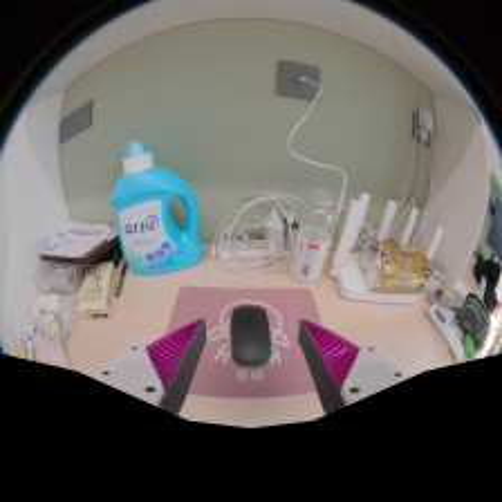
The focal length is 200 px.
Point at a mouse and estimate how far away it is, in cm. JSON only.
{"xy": [249, 332], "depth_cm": 26.6}
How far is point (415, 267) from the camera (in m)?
0.295
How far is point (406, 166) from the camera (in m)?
0.367
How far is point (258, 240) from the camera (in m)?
0.463
